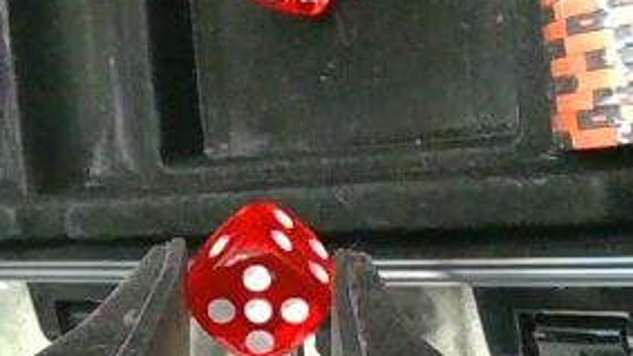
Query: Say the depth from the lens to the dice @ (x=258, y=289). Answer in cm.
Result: 14.2 centimetres or so.
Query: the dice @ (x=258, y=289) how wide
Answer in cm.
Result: I'd say 2.1 centimetres.
